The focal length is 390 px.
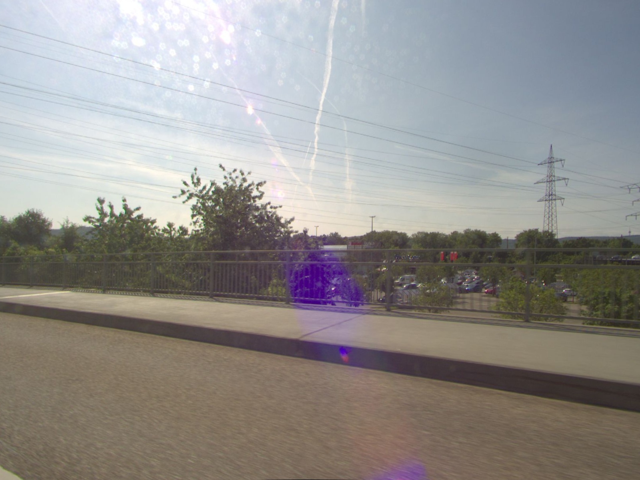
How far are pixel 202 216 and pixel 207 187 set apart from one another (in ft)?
11.8

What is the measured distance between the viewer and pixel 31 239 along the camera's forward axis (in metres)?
21.6

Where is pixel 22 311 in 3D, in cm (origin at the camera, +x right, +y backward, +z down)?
(-757, -962, 172)

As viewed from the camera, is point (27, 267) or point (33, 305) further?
point (27, 267)

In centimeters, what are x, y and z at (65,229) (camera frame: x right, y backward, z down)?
(-1519, -2276, -63)

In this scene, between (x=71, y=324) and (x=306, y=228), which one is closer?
(x=71, y=324)

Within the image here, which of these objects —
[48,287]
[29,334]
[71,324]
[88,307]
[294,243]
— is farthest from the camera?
[294,243]

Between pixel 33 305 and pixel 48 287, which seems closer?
pixel 33 305

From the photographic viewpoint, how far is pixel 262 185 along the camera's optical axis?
2214cm

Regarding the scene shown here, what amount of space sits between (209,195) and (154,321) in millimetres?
15686

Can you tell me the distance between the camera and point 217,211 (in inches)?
734

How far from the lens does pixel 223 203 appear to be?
22.0 metres

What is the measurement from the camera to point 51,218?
22.8 meters

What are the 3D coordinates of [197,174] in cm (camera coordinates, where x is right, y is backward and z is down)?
(-701, -2193, -357)

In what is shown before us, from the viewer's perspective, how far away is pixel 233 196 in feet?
61.0

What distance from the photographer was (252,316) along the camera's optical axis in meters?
7.51

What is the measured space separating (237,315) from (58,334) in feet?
10.9

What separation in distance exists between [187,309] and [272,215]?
14.5 metres

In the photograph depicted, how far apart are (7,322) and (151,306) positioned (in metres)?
3.05

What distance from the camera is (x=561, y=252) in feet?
21.7

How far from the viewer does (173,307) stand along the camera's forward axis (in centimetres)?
876

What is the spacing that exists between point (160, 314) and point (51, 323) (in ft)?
8.35

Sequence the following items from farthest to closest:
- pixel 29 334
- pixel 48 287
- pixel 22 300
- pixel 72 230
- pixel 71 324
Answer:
pixel 72 230, pixel 48 287, pixel 22 300, pixel 71 324, pixel 29 334
